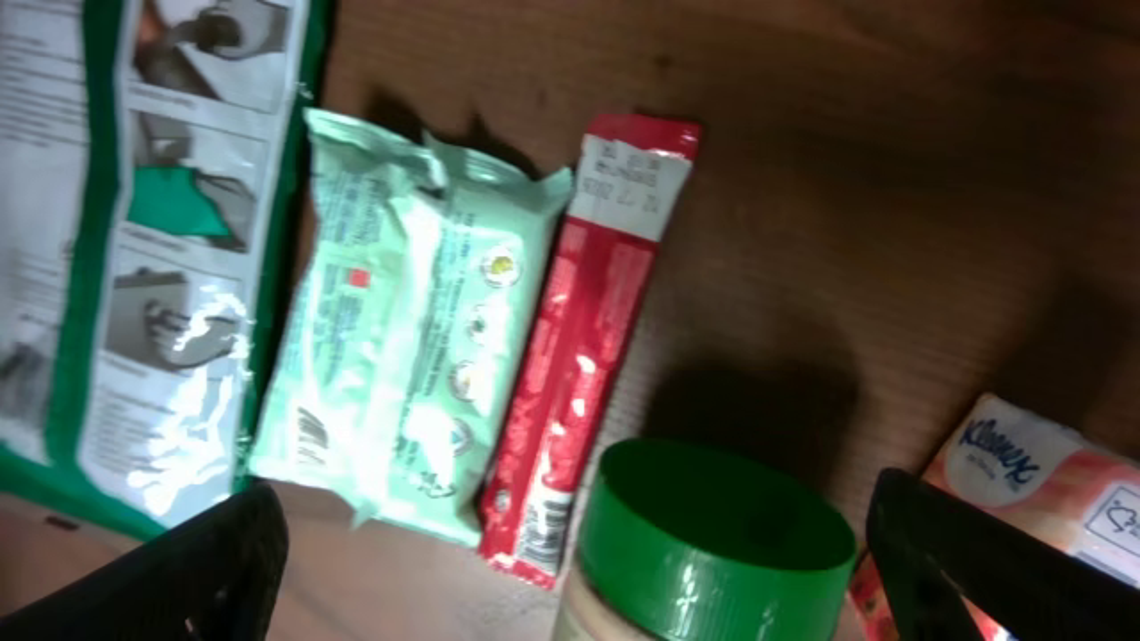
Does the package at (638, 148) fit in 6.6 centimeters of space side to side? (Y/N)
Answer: Y
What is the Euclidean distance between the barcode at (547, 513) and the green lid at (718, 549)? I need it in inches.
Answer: 3.0
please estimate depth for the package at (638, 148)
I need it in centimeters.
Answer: 16.7
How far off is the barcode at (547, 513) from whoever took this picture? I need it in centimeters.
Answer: 18.5
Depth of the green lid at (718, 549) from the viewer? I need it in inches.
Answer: 4.7
